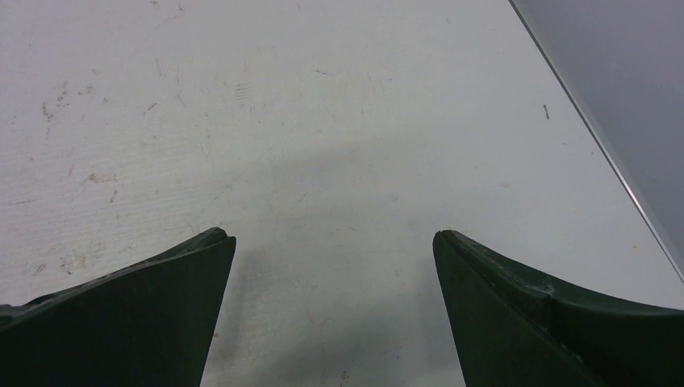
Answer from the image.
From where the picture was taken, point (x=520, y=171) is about 9.2 inches away.
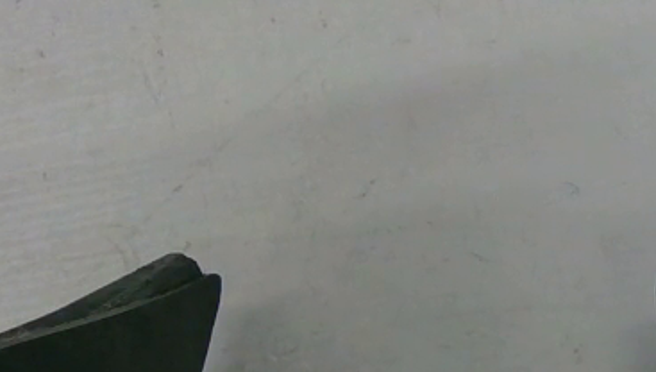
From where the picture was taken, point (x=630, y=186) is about 8.0 inches away.
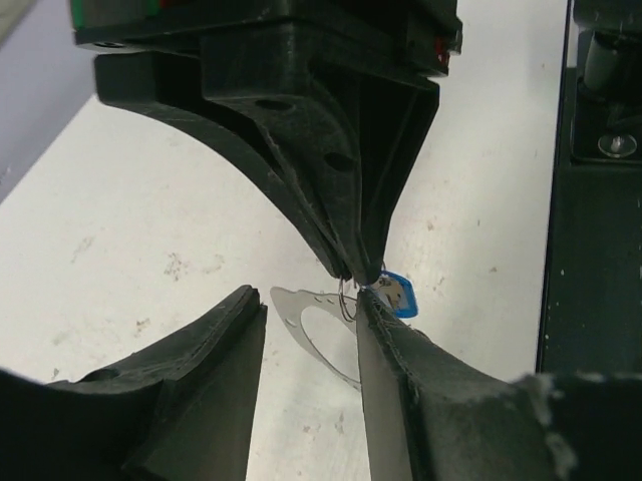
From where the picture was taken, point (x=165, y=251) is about 18.8 inches away.
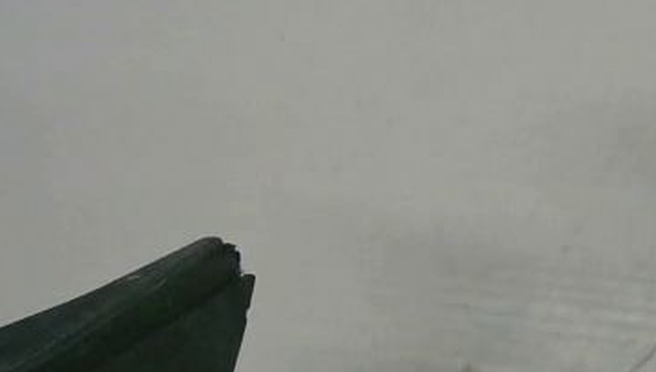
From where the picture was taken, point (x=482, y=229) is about 8.7 inches away.
